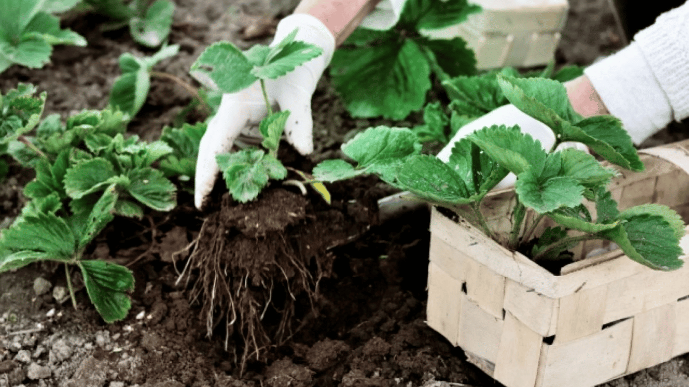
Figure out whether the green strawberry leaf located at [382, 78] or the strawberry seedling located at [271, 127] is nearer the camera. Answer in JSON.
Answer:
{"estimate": "strawberry seedling"}
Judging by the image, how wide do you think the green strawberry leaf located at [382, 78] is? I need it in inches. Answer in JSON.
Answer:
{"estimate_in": 4.1}
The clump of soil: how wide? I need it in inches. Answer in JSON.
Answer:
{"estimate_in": 5.0}
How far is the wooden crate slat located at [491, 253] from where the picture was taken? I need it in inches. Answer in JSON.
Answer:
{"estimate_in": 34.6}
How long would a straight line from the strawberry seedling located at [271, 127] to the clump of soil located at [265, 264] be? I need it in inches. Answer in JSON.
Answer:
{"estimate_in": 4.8}
